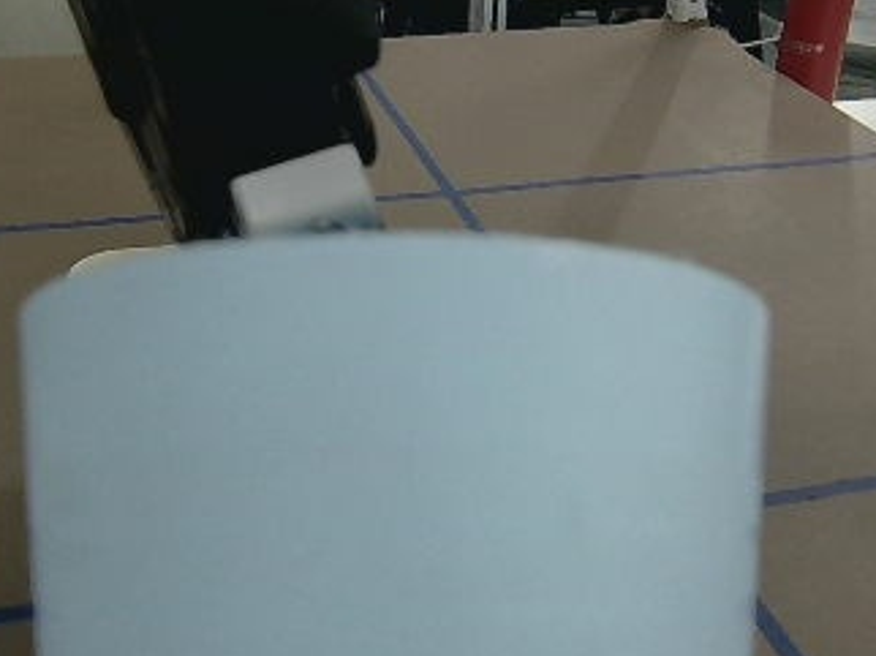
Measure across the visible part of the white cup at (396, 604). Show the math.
Physical span ≈ 8.8 cm
Edge pixels: (39, 604), (752, 604)
Apparent span = 752 − 39 = 713 px
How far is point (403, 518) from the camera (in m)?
0.132
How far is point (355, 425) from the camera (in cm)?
13.1
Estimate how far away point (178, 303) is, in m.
0.135
